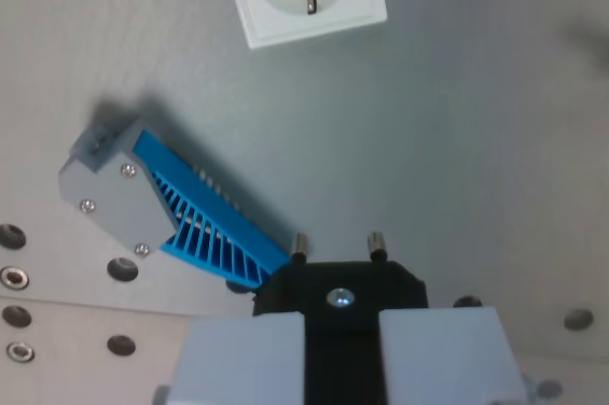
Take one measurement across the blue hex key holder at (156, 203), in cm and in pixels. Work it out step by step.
True span: about 5.5 cm
Edges: (140, 256), (204, 173)
Span in the image = sqrt((204 - 140)^2 + (256 - 173)^2) = 105 px
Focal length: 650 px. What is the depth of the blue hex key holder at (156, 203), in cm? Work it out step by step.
Distance from the camera = focal length * true span / span in the image = 650 * 5.5 / 105 = 34.0 cm
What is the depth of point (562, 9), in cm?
31.9
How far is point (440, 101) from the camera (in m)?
0.340
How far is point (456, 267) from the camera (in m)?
0.390
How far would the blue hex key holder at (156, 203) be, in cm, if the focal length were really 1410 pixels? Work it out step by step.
Distance from the camera = focal length * true span / span in the image = 1410 * 5.5 / 105 = 73.9 cm
